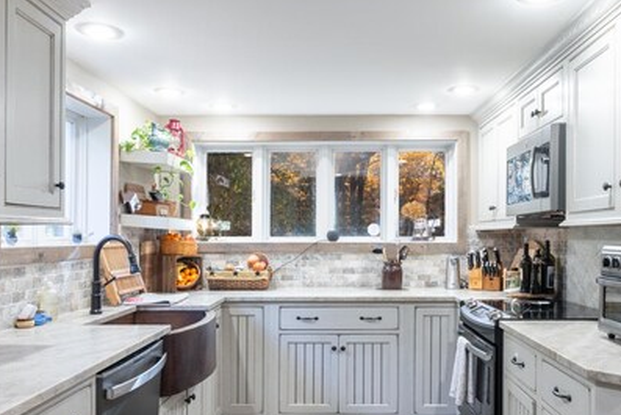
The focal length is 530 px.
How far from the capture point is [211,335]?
2589 millimetres

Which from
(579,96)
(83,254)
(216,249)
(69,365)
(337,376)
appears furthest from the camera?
(216,249)

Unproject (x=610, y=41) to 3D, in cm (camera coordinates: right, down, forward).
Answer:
(116, -63, 209)

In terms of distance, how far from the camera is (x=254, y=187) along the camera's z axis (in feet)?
13.9

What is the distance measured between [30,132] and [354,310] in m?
2.27

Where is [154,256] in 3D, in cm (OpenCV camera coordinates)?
(-112, 35, 376)

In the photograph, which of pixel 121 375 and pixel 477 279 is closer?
pixel 121 375

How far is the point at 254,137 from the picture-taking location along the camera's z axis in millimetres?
4114

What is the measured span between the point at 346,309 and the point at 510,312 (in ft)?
3.61

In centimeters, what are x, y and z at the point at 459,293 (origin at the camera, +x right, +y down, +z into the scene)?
(101, 59, 356)

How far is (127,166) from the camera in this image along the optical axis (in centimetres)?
342

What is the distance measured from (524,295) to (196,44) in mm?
2402

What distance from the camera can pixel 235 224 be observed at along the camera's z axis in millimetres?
4218

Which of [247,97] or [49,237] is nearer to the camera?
[49,237]

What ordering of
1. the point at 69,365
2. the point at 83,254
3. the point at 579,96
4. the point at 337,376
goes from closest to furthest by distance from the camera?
the point at 69,365
the point at 579,96
the point at 83,254
the point at 337,376

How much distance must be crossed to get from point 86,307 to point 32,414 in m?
1.61

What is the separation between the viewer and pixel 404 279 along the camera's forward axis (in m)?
4.02

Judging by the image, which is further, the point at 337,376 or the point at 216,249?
the point at 216,249

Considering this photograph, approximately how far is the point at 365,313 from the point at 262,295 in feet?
2.28

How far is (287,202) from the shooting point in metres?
4.23

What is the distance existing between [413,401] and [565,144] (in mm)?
1871

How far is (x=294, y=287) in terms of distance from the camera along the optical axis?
13.2 feet

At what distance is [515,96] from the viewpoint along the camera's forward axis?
3.20 metres
